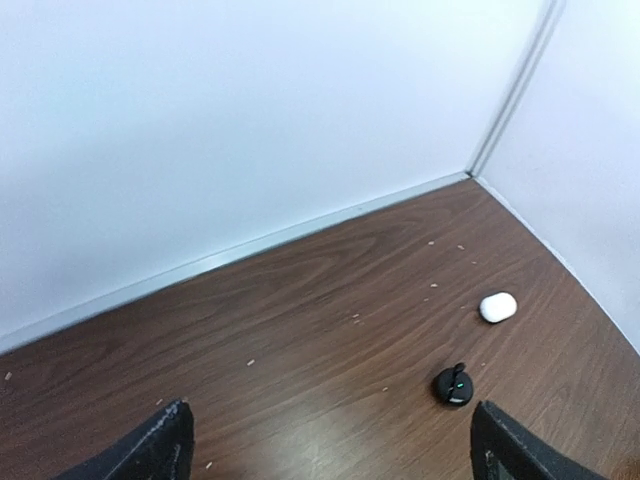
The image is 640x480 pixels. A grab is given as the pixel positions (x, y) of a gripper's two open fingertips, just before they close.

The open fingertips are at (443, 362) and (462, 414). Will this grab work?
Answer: Yes

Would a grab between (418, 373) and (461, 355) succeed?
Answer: No

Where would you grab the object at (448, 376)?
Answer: [[437, 365], [468, 412]]

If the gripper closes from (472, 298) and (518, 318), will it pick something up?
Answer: Yes

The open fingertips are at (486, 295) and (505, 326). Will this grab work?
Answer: Yes

